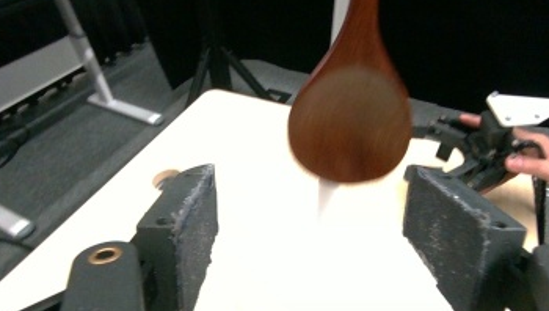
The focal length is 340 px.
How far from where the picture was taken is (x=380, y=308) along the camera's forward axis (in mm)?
366

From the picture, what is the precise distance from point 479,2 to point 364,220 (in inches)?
39.00

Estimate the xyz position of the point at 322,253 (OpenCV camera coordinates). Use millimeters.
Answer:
(60, 122, 418)

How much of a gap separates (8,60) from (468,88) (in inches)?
79.71

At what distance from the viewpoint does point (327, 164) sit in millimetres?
256

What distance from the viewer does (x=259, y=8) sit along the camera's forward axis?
154.0 cm

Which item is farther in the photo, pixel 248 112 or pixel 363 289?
pixel 248 112

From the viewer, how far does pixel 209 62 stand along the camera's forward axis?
1.678m

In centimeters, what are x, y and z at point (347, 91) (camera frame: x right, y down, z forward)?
(4.5, -3.9, 20.9)

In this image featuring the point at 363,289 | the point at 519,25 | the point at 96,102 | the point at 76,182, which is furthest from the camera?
the point at 96,102

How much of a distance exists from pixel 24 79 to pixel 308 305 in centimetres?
180.4

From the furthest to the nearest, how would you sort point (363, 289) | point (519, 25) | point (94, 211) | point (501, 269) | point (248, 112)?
point (519, 25) → point (248, 112) → point (94, 211) → point (363, 289) → point (501, 269)

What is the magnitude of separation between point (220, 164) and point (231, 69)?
1.708 metres

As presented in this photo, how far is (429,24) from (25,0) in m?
1.261

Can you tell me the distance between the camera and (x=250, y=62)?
2.242 m

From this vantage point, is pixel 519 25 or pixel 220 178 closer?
pixel 220 178

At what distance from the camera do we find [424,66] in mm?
1300

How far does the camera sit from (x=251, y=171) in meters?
0.542

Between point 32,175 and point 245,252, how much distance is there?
1.613 meters

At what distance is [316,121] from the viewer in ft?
0.760

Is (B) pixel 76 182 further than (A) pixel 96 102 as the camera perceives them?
No

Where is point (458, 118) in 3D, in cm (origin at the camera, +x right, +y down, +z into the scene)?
(23.9, -4.8, 43.6)

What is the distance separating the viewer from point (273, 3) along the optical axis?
149.0 centimetres
